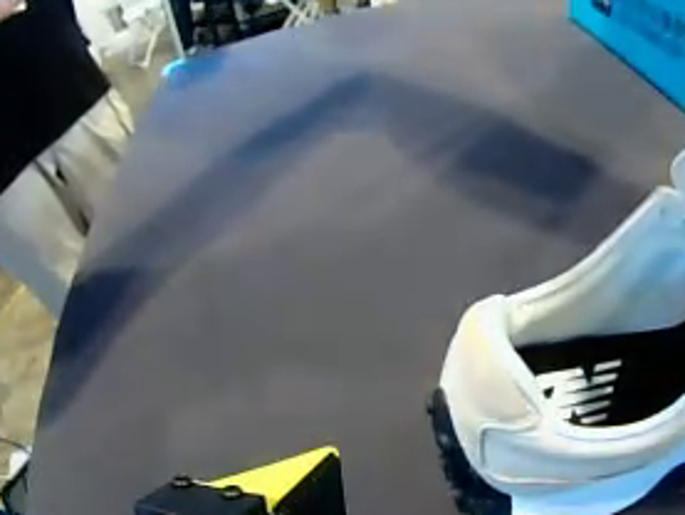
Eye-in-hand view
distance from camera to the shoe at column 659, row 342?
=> 8.8 inches
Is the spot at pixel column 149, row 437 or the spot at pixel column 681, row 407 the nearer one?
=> the spot at pixel column 681, row 407
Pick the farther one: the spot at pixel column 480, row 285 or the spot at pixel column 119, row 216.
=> the spot at pixel column 119, row 216
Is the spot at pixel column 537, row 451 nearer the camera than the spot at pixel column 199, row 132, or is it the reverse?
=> the spot at pixel column 537, row 451
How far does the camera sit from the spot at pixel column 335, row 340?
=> 13.4 inches
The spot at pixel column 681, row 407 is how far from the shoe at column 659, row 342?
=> 3.2 inches
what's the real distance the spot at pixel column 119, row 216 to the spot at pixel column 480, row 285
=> 16.1 inches
